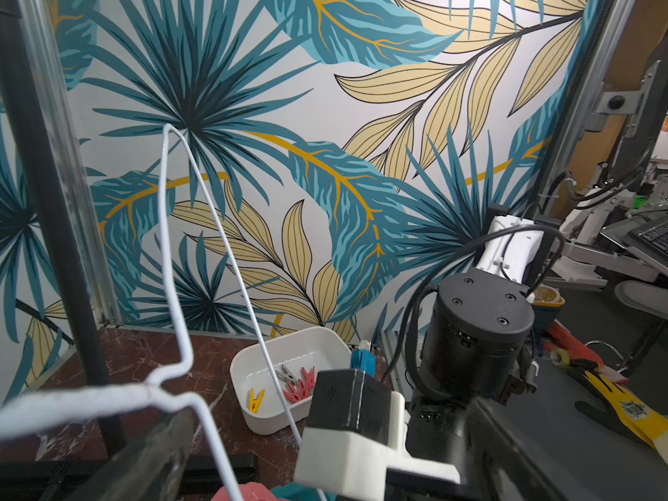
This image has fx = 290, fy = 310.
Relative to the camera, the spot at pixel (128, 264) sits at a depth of 70.8cm.
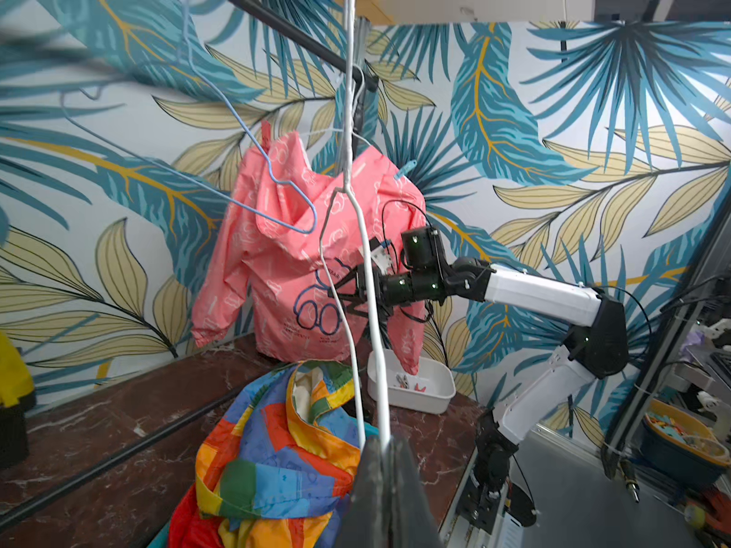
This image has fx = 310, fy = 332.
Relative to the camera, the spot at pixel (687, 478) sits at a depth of 70.0cm.
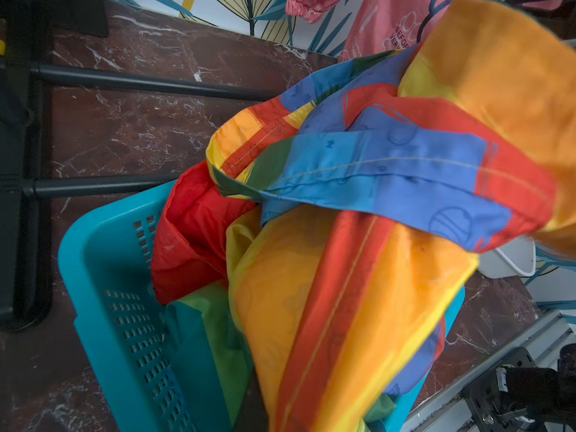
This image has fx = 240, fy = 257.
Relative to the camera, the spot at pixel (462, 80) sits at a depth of 9.9cm.
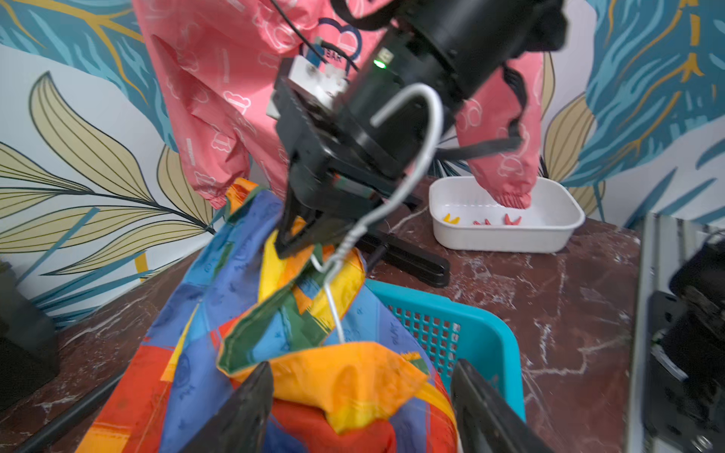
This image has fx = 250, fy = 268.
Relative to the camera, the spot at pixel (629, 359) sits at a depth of 31.0cm.
